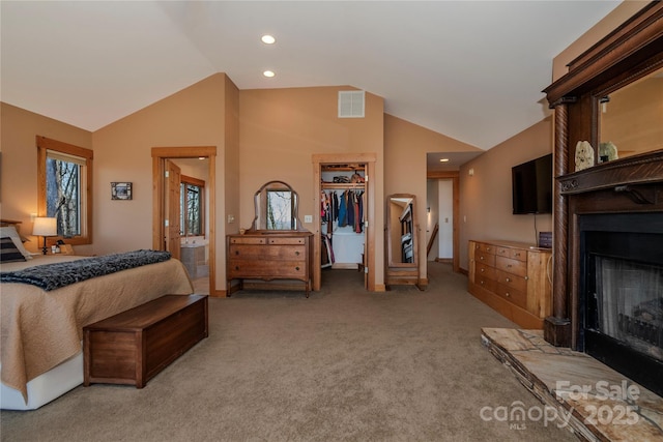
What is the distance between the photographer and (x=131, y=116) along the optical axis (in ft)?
14.0

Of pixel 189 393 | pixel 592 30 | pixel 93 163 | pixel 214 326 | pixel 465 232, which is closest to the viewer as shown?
pixel 189 393

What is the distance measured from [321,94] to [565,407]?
4.40m

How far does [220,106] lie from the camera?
4.12m

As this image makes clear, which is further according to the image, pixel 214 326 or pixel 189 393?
pixel 214 326

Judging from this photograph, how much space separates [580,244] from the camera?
78.1 inches

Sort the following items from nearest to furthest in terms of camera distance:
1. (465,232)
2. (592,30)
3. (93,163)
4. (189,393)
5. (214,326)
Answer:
1. (189,393)
2. (592,30)
3. (214,326)
4. (93,163)
5. (465,232)

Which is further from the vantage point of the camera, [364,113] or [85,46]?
[364,113]

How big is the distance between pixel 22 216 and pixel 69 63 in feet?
6.30

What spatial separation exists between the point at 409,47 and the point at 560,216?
7.22 ft

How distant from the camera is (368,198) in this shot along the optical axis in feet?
14.5

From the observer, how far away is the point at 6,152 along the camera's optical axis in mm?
3330

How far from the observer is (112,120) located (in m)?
4.27

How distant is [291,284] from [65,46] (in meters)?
3.90

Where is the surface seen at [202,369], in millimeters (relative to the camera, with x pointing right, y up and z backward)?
(-931, -1070, -2064)

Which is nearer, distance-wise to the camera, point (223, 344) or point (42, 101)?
point (223, 344)

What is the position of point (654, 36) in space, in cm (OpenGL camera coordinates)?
(161, 92, -143)

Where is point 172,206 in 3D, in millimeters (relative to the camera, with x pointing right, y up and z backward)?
(-2570, 234, -4621)

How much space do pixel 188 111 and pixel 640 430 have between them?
17.1ft

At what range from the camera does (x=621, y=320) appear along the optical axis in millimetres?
1778

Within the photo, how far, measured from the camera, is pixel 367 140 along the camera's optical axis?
4422 mm

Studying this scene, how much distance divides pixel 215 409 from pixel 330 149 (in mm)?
3621

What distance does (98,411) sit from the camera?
1.60m
